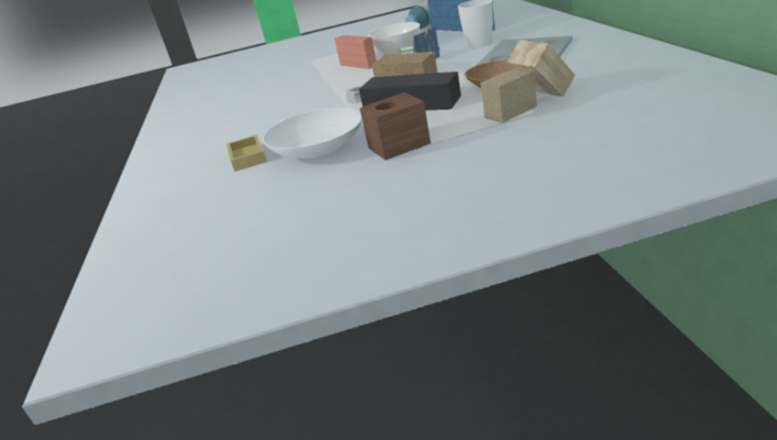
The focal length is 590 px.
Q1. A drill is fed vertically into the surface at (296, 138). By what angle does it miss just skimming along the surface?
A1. about 58 deg

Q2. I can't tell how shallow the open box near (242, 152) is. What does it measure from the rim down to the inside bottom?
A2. about 0.014 m

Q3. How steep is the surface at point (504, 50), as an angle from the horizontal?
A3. about 1 deg

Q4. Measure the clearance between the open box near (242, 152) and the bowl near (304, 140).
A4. about 0.013 m

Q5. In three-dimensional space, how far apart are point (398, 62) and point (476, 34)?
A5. about 0.236 m

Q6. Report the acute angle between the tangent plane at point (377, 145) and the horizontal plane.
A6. about 89 deg

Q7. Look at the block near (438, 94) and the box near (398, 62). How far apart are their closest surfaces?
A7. about 0.083 m

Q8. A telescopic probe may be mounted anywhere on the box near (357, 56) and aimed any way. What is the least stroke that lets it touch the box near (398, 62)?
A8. about 0.086 m

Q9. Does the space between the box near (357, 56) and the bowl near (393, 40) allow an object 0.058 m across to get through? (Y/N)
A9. N

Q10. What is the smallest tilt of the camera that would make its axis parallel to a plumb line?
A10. about 61 deg

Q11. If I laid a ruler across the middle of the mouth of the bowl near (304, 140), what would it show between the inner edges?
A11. about 0.156 m

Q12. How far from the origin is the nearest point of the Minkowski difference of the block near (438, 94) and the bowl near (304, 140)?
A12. about 0.065 m

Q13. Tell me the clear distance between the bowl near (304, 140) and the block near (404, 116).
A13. about 0.011 m

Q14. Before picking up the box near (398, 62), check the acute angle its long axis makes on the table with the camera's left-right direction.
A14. about 26 deg

